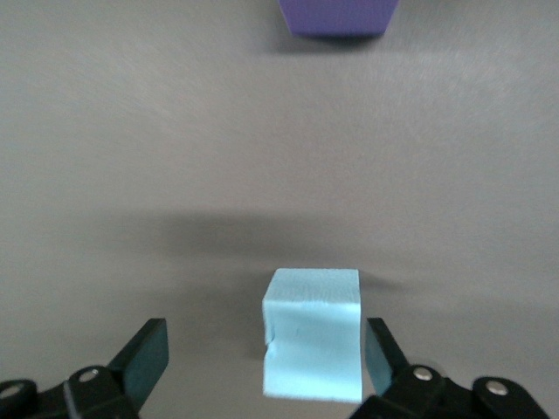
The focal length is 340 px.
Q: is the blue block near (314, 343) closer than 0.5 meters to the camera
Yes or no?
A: yes
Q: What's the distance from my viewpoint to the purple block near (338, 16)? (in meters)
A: Maybe 0.187 meters.
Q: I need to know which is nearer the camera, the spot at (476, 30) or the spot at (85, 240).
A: Looks like the spot at (476, 30).
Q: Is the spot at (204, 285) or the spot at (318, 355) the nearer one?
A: Looks like the spot at (318, 355).
